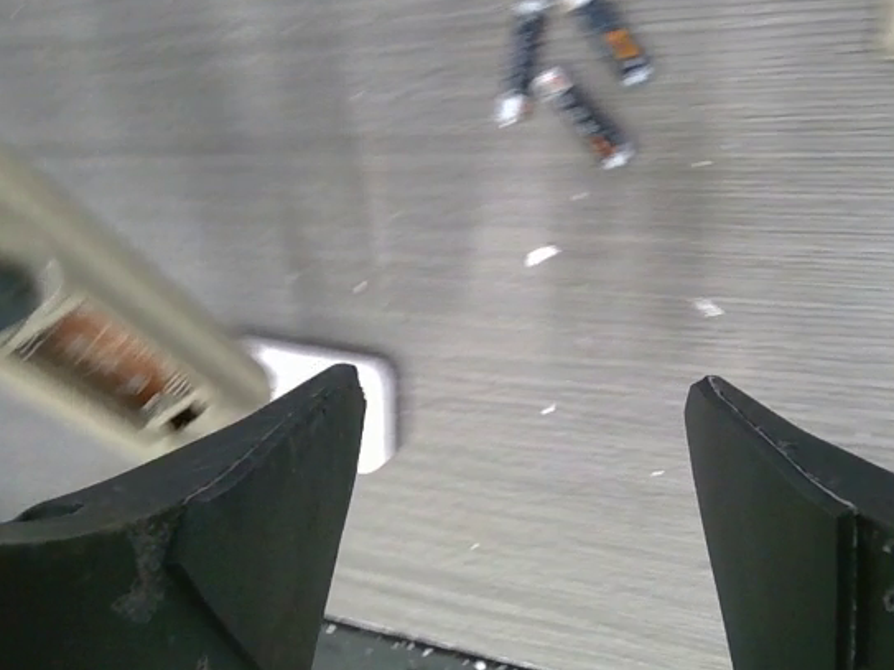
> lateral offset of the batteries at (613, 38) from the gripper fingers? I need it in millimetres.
28 millimetres to the right
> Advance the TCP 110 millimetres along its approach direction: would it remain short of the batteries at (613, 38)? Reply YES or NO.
YES
